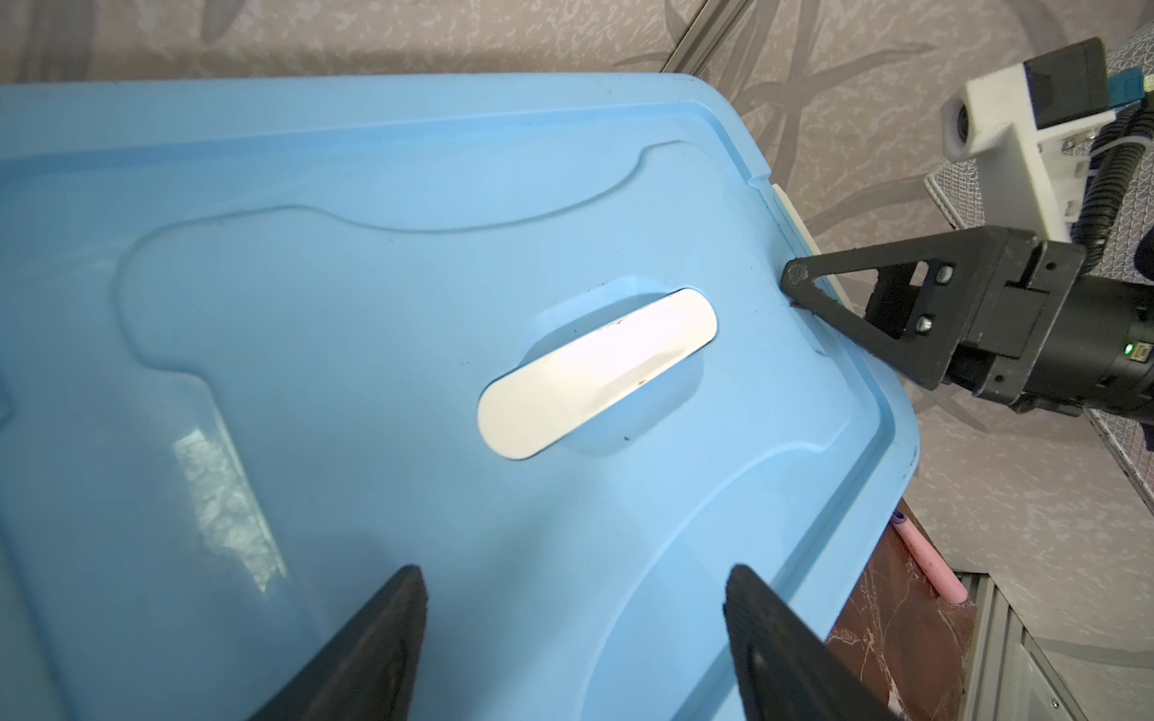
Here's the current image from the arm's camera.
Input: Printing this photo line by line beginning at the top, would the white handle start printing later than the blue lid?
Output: yes
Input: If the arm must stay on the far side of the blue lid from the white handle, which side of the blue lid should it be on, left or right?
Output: left
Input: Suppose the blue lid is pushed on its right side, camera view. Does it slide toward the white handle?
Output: no
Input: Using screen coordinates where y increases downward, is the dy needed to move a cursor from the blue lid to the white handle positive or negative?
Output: positive
